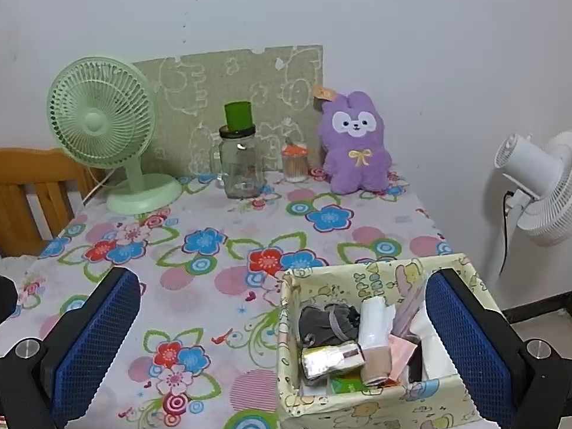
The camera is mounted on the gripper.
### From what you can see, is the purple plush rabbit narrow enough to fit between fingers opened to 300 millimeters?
yes

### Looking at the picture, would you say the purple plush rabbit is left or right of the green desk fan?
right

